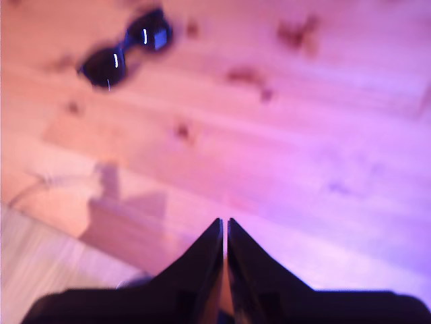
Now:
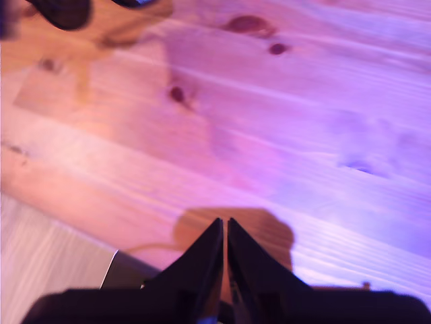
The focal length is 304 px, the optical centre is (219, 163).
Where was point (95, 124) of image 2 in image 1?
[111, 156]
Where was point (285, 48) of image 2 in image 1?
[274, 93]
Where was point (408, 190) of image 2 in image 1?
[380, 210]
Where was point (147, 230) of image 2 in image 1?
[155, 248]
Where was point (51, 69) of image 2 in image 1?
[74, 109]
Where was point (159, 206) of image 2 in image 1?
[165, 226]
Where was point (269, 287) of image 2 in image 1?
on the gripper
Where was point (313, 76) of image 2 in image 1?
[297, 116]
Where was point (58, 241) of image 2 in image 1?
[74, 259]
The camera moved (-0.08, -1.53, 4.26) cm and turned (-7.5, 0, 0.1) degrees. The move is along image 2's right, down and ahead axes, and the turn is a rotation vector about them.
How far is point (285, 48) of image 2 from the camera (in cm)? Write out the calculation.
Same point in image 1: (274, 93)
Lens distortion: small
With the camera's turn undone = (274, 93) rotated by (7.5, 0, -0.1) degrees = (276, 49)
Shift in x = 276 − 285 = -9 px, too small to triangulate
Estimated depth ≈ 28.2 cm
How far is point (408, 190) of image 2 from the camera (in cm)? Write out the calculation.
Same point in image 1: (380, 210)
Lens distortion: small
With the camera's turn undone = (380, 210) rotated by (7.5, 0, -0.1) degrees = (378, 170)
Shift in x = 378 − 408 = -30 px
Pixels from centre = 378 − 219 = 159 px
Depth = (focal length × move right − pixels from centre × move ahead) / shift = (304 × (-0.08) − 159 × 4.26) / (-30) = (-24.32 − 677.34) / (-30) = -701.66 / (-30) = 23.4 cm
